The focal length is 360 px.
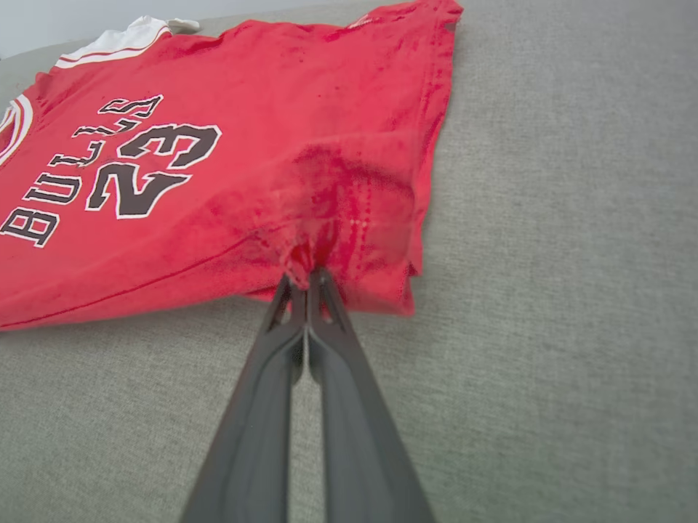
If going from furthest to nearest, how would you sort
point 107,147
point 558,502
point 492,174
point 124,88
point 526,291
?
point 124,88, point 107,147, point 492,174, point 526,291, point 558,502

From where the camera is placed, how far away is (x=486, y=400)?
0.152 m

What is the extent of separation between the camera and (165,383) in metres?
0.170

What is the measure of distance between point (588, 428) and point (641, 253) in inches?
3.29

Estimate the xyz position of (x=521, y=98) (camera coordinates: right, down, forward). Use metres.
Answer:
(0.106, -0.101, 0.231)

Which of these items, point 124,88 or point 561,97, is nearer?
point 561,97

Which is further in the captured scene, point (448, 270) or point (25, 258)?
point (25, 258)

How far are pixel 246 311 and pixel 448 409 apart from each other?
4.06 inches

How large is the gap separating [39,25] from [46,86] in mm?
528

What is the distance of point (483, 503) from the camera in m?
0.139

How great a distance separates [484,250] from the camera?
18.1 cm

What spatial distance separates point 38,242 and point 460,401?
10.51 inches

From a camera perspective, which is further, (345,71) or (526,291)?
(345,71)

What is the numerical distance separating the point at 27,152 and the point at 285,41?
0.810ft

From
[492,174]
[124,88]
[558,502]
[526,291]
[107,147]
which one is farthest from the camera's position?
[124,88]

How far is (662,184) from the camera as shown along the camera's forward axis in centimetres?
19.0

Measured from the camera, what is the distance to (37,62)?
1.343 ft

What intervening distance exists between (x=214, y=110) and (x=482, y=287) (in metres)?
0.222

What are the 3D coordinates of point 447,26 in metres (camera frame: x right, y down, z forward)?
(0.068, -0.163, 0.252)

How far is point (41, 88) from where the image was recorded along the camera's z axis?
33.4cm

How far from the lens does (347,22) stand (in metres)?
0.312

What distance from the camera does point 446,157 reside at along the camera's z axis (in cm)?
21.2

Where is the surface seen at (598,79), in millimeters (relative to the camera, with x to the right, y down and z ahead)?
(154, -113, 234)
